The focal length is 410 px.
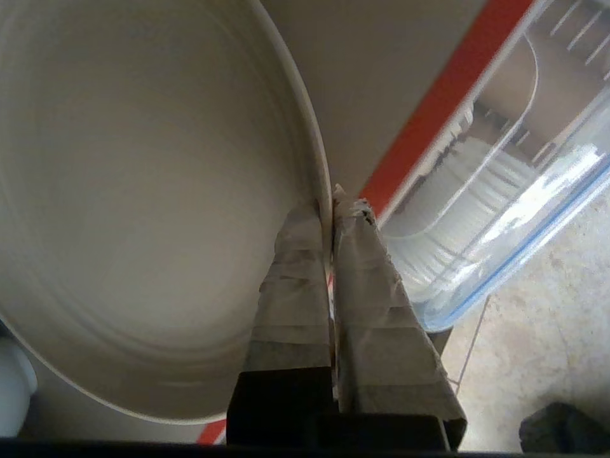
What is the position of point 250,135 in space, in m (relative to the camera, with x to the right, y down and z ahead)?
(-0.020, -0.034, 0.150)

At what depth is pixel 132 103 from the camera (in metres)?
0.172

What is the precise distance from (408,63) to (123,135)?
0.128 metres

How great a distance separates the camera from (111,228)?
0.650 ft

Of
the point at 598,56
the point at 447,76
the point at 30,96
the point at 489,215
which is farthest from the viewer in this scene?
the point at 489,215

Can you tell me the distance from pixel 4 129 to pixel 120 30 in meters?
0.083

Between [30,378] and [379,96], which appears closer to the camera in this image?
[379,96]

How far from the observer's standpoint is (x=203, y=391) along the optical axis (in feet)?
0.572

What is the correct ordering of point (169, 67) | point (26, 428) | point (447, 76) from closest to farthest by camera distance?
point (447, 76), point (169, 67), point (26, 428)

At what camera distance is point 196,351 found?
0.614ft

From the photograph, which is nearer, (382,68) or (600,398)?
(382,68)

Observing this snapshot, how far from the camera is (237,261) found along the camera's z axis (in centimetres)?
17.3

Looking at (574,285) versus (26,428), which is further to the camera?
(574,285)

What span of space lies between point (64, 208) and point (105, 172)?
0.110ft

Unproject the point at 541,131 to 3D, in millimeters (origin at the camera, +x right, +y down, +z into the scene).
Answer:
(163, -67, 285)

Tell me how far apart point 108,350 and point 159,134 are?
4.22 inches

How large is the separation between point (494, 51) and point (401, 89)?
0.97 inches

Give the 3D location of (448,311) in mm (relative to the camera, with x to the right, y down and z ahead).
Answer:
(119, 68, 342)

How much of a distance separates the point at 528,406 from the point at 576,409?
0.072m

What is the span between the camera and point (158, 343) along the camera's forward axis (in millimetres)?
193

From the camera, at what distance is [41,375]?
1.090ft

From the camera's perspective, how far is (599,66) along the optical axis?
0.835ft

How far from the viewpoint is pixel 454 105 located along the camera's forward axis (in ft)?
0.356
